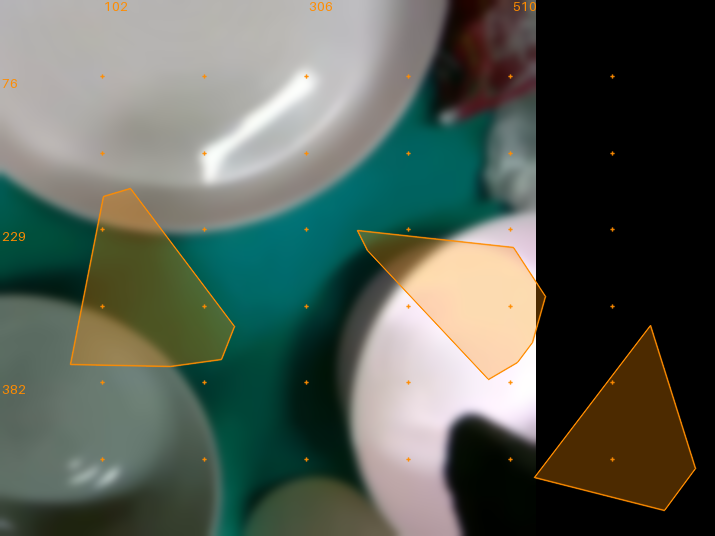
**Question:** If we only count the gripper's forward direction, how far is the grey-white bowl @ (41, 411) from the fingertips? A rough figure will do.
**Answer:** ~8 cm.

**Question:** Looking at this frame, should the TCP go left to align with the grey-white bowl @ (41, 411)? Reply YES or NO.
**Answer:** YES.

